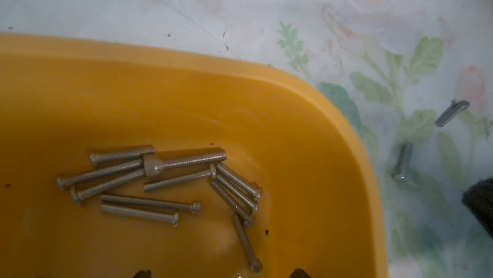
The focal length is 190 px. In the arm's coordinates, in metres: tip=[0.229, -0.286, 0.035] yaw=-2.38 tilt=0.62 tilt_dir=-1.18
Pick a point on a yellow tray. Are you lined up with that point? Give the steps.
Yellow tray: pixel (54, 98)
Going straight down, the gripper lands at: (211, 257)
Gap right in the picture ≈ -0.067 m
Gap up in the picture ≈ 0.071 m
Picture right, in the arm's axes = (cos(yaw), sin(yaw)) = (cos(-2.38), sin(-2.38)) = (-0.724, -0.690)
Picture up, in the arm's axes = (-sin(yaw), cos(yaw)) = (0.690, -0.724)
Move = gap right × picture right + gap up × picture up = -0.067 × (-0.724, -0.690) + 0.071 × (0.690, -0.724) = (0.097, -0.005) m
Target = tip + move = (0.229, -0.286) + (0.097, -0.005) = (0.326, -0.291) m
Distance to move = √(0.097² + (-0.005)²) = 0.097 m
Lined up (within 0.02 m)? 0.097 ≥ 0.02, so no
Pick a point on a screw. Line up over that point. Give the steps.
Screw: pixel (117, 210)
Going straight down, the gripper lands at: (211, 257)
Gap right in the picture ≈ -0.052 m
Gap up in the picture ≈ 0.028 m
Picture right, in the arm's axes = (cos(yaw), sin(yaw)) = (cos(-2.38), sin(-2.38)) = (-0.724, -0.690)
Picture up, in the arm's axes = (-sin(yaw), cos(yaw)) = (0.690, -0.724)
Move = gap right × picture right + gap up × picture up = -0.052 × (-0.724, -0.690) + 0.028 × (0.690, -0.724) = (0.057, 0.016) m
Target = tip + move = (0.229, -0.286) + (0.057, 0.016) = (0.286, -0.270) m
Distance to move = √(0.057² + 0.016²) = 0.059 m
Lined up to begin with (within 0.02 m)? 0.059 ≥ 0.02, so no
